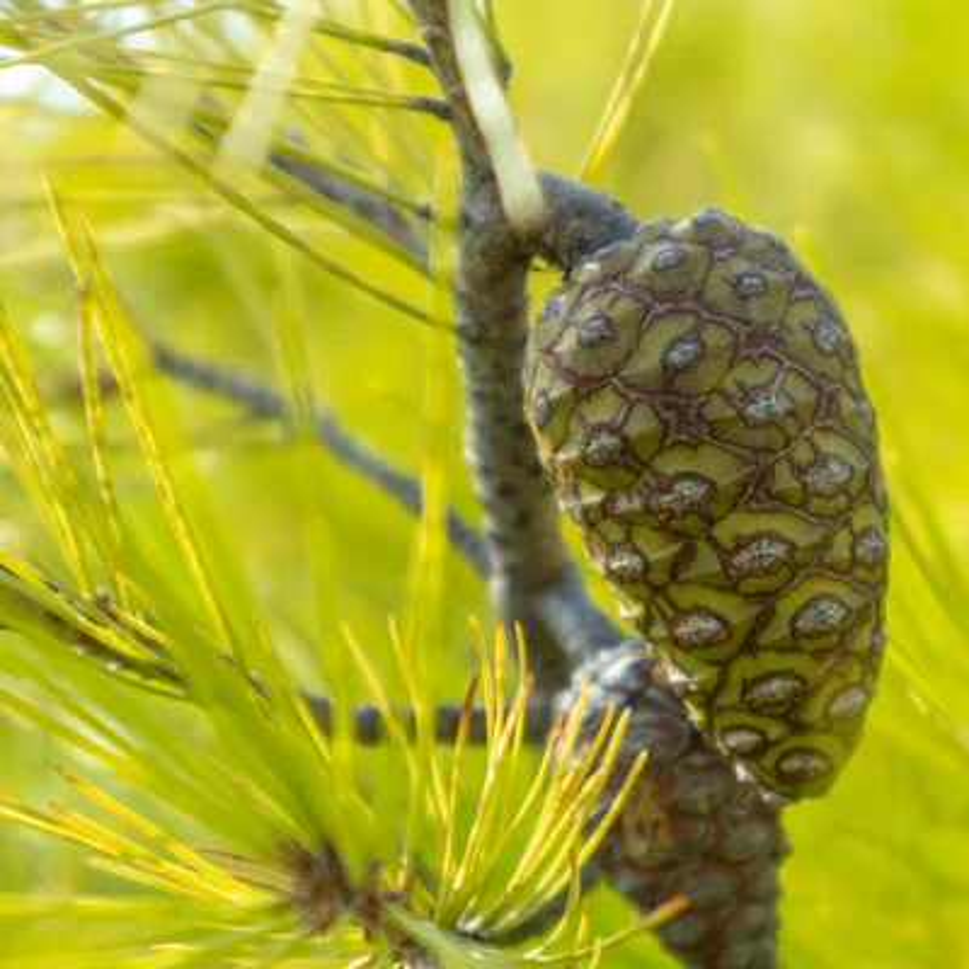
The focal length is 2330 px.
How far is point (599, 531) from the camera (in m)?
0.292
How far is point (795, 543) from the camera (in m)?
0.289
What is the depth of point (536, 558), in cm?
33.5
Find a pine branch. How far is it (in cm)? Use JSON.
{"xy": [328, 439], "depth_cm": 37.9}
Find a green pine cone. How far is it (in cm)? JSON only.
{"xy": [725, 480], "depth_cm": 28.7}
